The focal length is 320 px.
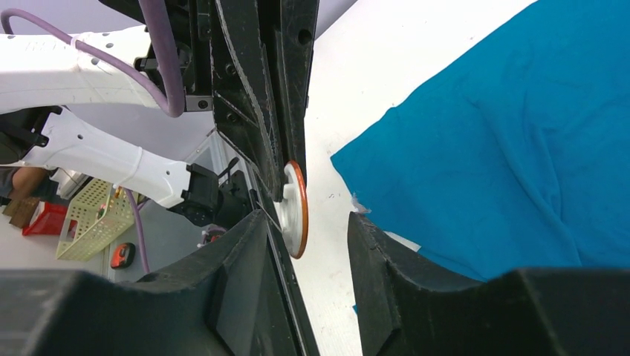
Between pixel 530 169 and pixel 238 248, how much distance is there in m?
0.375

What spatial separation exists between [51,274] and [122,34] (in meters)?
0.329

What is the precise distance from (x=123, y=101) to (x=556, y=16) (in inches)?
20.44

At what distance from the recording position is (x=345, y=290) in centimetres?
44.1

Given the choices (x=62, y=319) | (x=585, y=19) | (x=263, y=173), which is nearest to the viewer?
(x=62, y=319)

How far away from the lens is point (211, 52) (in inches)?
6.90

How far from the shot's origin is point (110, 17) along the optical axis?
0.573 metres

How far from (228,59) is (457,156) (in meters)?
0.335

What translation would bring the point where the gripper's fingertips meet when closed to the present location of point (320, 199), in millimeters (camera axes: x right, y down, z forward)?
(16, 17, 381)

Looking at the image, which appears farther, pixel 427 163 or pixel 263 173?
pixel 427 163

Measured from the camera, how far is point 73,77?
285mm

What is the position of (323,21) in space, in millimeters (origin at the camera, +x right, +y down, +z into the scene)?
(24, -340, 700)

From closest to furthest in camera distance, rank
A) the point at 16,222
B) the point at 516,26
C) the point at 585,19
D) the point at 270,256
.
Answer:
the point at 585,19 < the point at 516,26 < the point at 270,256 < the point at 16,222

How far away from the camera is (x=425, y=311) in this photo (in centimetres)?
5.1

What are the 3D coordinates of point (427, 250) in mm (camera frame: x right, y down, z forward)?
(140, 89, 393)

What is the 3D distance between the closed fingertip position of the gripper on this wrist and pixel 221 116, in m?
0.086

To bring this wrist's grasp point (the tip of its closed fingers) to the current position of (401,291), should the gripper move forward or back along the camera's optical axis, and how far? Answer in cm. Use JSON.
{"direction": "back", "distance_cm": 8.7}

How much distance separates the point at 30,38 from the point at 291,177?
1.027ft

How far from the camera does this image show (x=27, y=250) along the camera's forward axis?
214.6 centimetres

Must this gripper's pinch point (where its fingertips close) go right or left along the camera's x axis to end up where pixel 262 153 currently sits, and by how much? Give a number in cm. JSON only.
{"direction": "left", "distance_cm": 2.2}

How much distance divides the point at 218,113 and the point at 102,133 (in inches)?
12.96

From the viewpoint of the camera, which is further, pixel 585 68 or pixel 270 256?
pixel 270 256

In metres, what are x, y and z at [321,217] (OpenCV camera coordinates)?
(0.014, 0.064, 0.514)

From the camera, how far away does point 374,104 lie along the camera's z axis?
0.536 metres

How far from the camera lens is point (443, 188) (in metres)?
0.410

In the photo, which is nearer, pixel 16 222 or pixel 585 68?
pixel 585 68

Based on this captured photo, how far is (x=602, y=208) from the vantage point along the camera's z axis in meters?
0.309
